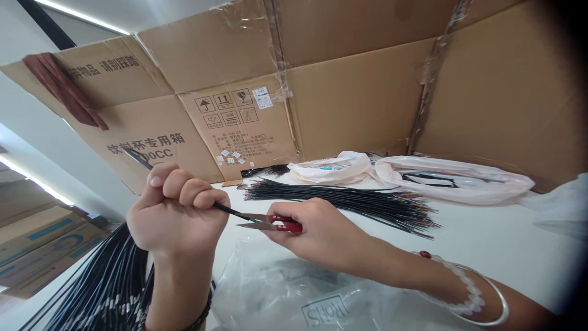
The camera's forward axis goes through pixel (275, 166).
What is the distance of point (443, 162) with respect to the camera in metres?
0.47

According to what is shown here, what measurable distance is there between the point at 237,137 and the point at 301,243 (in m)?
0.56

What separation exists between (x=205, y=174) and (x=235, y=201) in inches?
10.81

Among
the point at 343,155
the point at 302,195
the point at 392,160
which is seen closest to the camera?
the point at 302,195

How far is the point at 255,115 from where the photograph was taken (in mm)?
549

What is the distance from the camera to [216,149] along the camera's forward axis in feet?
2.08

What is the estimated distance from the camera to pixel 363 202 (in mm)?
404

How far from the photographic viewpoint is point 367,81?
489 mm

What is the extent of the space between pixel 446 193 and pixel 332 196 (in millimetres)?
283

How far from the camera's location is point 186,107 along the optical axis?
1.774 feet

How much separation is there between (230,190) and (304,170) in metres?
0.34

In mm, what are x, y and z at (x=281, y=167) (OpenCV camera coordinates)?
(30, 10, 749)

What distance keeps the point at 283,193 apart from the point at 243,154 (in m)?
0.29

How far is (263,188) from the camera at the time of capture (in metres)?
0.56

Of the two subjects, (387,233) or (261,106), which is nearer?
(387,233)

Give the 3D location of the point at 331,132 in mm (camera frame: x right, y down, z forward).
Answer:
(226, -181, 597)

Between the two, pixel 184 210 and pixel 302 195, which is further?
pixel 302 195

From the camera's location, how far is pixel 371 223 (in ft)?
1.19

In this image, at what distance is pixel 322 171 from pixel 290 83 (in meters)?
0.41

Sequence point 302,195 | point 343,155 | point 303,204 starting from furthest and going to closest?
point 343,155 > point 302,195 > point 303,204

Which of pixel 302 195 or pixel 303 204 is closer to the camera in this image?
pixel 303 204

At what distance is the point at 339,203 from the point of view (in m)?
0.42

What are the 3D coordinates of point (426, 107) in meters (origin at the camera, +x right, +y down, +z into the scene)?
(0.556, -0.283, 0.538)
